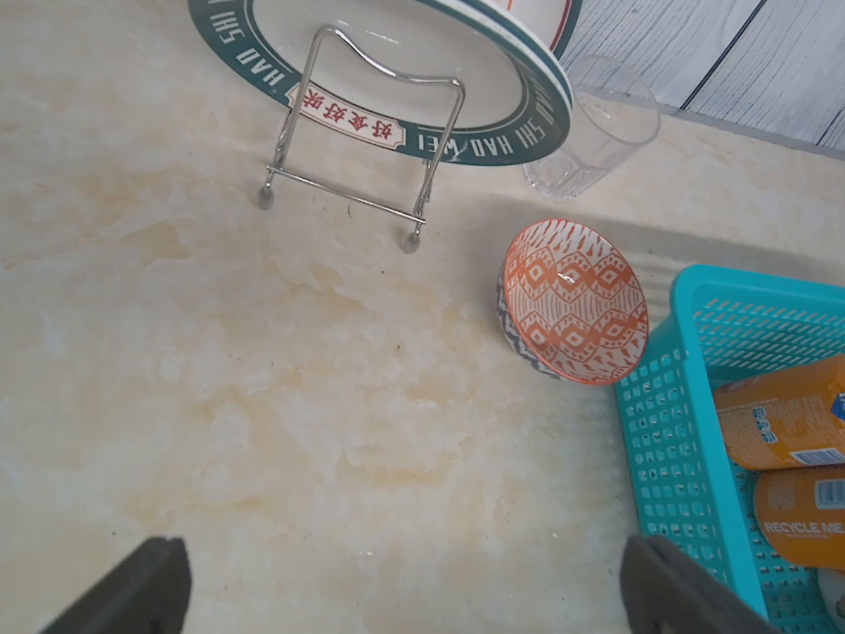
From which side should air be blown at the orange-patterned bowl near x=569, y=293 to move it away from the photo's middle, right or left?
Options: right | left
left
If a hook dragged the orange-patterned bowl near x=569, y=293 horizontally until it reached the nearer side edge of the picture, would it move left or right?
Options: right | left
right
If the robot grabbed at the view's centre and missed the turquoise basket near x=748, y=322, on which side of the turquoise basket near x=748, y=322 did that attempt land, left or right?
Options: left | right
left
